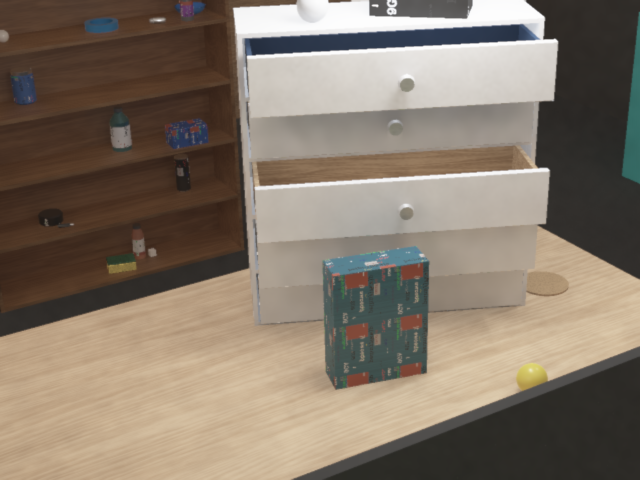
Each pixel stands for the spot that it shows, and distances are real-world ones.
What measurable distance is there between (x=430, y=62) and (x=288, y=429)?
24.88 inches

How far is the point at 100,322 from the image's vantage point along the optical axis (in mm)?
2020

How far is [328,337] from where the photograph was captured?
5.854 feet

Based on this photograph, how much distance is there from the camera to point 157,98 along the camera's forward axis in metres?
3.785

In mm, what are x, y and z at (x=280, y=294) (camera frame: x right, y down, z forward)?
(-73, 101, 1957)

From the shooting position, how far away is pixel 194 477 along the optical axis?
1.588 metres

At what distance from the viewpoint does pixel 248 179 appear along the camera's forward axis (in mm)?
1865

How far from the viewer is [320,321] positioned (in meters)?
2.002

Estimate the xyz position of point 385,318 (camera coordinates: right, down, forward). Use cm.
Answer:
(10.9, 13.1, 175.8)

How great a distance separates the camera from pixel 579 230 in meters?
4.038

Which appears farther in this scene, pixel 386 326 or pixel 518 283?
pixel 518 283

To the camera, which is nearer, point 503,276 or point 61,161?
point 503,276

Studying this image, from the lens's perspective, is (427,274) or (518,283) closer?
(427,274)

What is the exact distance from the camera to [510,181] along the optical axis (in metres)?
1.785

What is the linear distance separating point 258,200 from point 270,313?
0.300m

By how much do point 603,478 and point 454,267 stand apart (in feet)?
1.622

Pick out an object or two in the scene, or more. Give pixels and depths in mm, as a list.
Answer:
- coaster (546, 283): 2107 mm

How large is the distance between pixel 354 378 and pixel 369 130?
430mm
